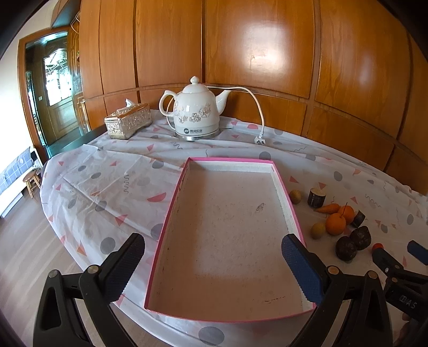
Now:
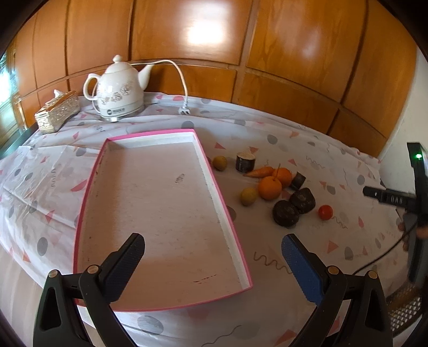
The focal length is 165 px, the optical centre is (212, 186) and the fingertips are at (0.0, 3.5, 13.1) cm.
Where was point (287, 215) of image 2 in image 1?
[348, 250]
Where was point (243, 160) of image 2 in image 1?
[315, 196]
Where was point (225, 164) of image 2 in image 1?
[300, 199]
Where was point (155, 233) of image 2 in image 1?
[236, 255]
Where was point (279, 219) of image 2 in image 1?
[341, 254]
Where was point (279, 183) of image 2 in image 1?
[344, 220]
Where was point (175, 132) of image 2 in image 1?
[255, 162]
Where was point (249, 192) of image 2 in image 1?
[319, 227]
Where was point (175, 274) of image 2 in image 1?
[248, 294]
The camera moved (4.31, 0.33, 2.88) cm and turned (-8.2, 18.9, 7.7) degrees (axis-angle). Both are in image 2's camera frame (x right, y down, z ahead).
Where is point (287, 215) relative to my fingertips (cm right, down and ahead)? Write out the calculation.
In image 1: (348, 250)
Lens distortion: too large to triangulate
Depth: about 22.4 cm
Right of the camera: about 11.2 cm
Down from the camera: about 4.3 cm
Offset = (right, down, depth) - fingertips = (11.2, 4.3, 22.4) - (0.0, 3.5, 13.1) = (11.2, 0.8, 9.3) cm
Between the fingers? no
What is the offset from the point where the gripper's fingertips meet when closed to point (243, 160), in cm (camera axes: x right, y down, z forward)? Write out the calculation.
In image 1: (315, 196)
Lens distortion: too large to triangulate
Depth: about 28.8 cm
Right of the camera = (x - centre x) * depth / focal length = (243 - 212) * 28.8 / 165 = 5.4 cm
Down from the camera = (y - centre y) * depth / focal length = (160 - 186) * 28.8 / 165 = -4.5 cm
Offset = (right, down, depth) - fingertips = (5.4, -4.5, 28.8) - (0.0, 3.5, 13.1) = (5.4, -8.0, 15.7) cm
Between the fingers? no
